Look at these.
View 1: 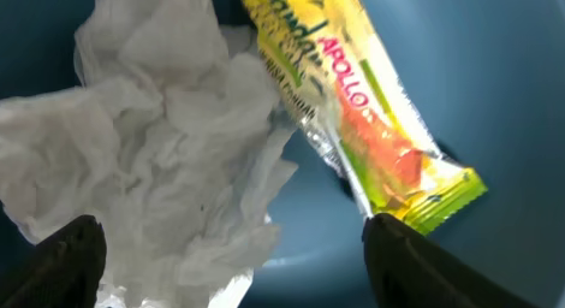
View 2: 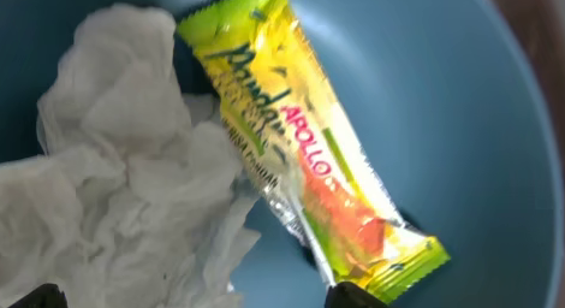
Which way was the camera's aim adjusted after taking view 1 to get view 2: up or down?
up
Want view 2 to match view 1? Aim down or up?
down
